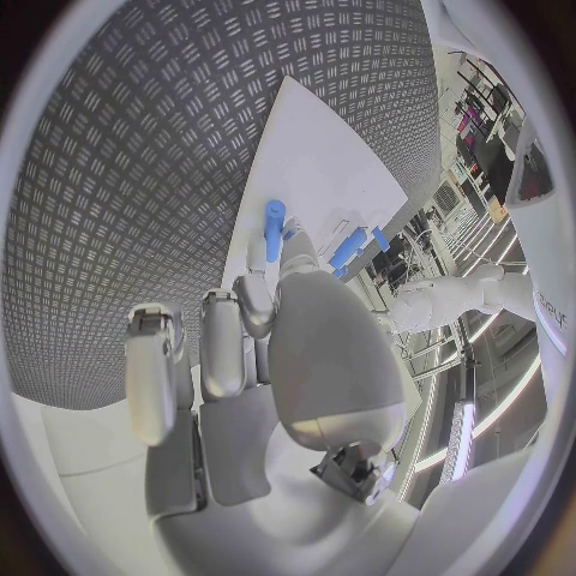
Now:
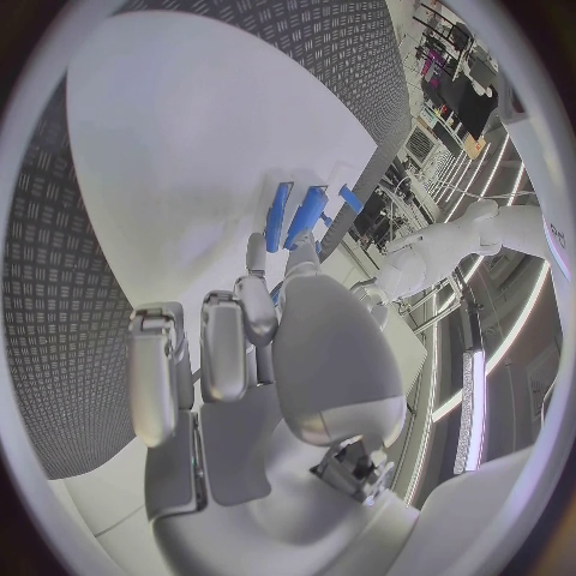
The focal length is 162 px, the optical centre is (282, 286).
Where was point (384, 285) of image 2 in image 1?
[395, 315]
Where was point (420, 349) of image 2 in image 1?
[416, 396]
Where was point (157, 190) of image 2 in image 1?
[286, 196]
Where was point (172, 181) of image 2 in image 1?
[294, 195]
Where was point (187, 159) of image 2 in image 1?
[307, 186]
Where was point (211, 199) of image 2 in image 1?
[305, 214]
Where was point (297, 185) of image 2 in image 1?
[349, 224]
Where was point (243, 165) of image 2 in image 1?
[328, 199]
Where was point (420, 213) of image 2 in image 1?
[435, 263]
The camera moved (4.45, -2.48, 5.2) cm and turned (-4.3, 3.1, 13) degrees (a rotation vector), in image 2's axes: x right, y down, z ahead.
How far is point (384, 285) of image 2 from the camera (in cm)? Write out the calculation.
Same point in image 1: (395, 315)
Lens distortion: too large to triangulate
Estimated depth ≈ 33.2 cm
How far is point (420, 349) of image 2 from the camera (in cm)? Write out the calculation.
Same point in image 1: (416, 396)
Lens distortion: too large to triangulate
Estimated depth ≈ 103.4 cm
